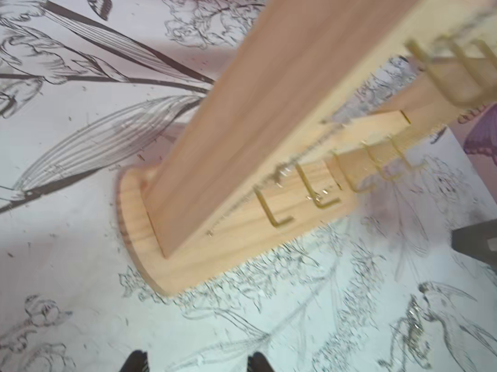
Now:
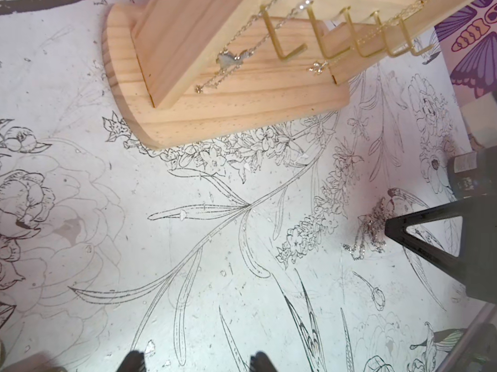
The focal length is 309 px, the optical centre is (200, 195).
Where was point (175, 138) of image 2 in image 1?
[187, 281]
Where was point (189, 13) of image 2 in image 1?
[187, 193]
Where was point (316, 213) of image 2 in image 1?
[341, 329]
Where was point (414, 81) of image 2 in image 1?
[425, 163]
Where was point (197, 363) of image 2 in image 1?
out of view
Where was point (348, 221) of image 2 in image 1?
[379, 332]
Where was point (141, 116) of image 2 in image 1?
[154, 270]
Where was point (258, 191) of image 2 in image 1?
[276, 318]
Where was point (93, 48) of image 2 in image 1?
[109, 211]
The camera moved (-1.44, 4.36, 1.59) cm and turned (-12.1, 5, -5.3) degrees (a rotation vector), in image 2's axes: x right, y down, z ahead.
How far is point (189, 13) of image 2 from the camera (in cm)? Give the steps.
Match in image 1: (187, 193)
Lens distortion: small, but non-square pixels can throw off triangulation
Depth ≈ 14.6 cm
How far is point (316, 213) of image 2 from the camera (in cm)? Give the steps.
Match in image 1: (341, 329)
Lens distortion: small, but non-square pixels can throw off triangulation
Depth ≈ 27.4 cm
